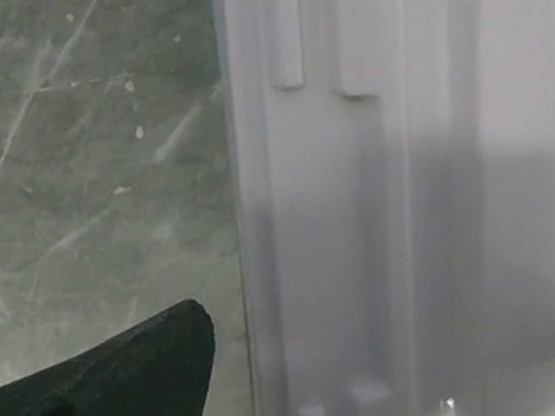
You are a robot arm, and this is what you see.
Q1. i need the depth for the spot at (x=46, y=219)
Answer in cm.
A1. 27 cm.

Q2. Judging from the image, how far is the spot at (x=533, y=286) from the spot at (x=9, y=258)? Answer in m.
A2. 0.19 m.

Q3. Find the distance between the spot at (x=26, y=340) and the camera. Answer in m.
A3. 0.27 m.

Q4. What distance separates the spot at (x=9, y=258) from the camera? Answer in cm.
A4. 27 cm.

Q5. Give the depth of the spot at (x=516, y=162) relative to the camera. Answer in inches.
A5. 5 in.

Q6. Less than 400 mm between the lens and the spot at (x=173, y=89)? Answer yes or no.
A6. Yes.

